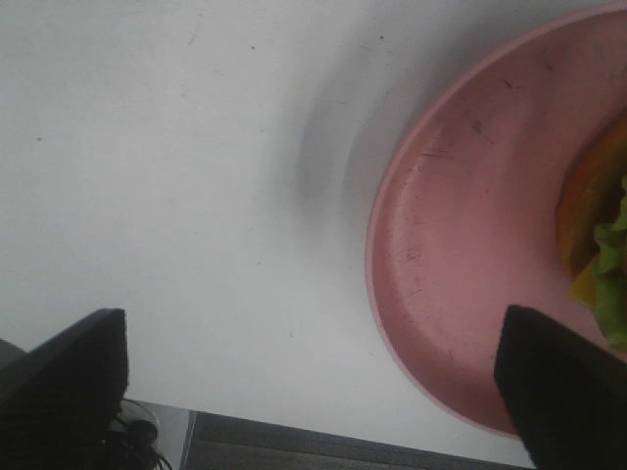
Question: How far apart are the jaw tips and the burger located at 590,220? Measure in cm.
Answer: 14.5 centimetres

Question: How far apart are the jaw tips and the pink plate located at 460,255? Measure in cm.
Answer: 14.5 centimetres

